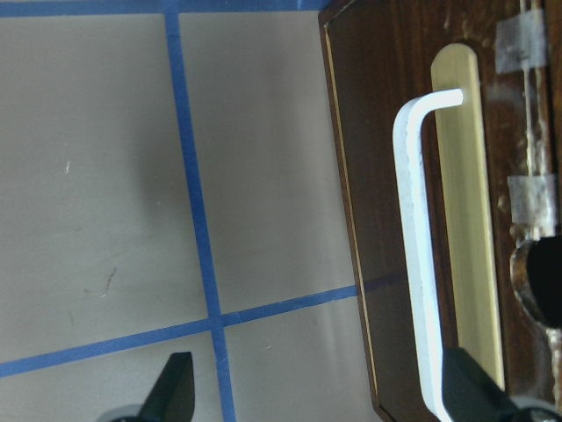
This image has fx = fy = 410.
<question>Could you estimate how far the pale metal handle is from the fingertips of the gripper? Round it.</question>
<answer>10 cm</answer>
